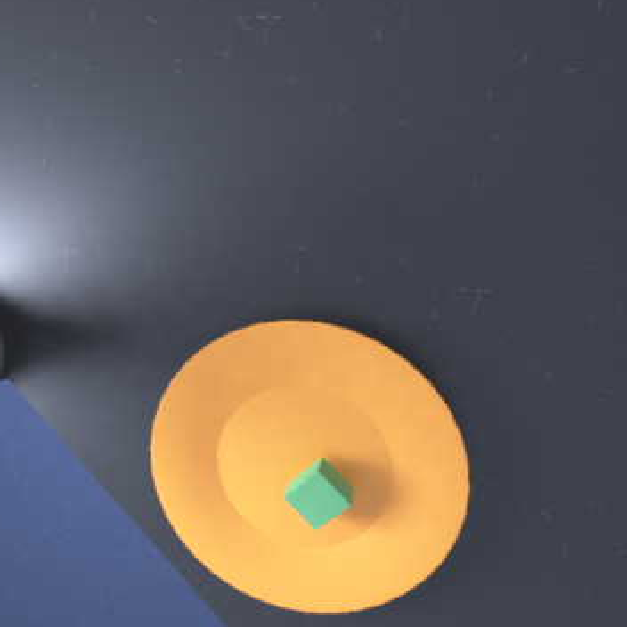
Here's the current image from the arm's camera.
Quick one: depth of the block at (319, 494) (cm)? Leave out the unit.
35.9
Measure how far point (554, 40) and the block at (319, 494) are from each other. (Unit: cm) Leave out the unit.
31.6
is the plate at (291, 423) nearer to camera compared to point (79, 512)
Yes
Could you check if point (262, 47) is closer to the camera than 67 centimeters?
Yes
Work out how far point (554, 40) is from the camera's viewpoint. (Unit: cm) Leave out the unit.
32.1
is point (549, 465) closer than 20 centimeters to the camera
No
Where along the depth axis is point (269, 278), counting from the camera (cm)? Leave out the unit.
36.9
